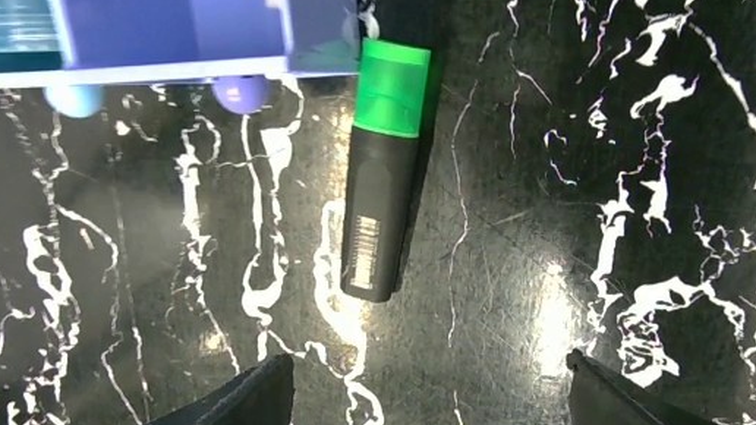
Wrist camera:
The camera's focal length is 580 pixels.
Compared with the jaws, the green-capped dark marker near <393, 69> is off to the left.
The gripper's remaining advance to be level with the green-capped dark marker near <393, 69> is 118 mm.
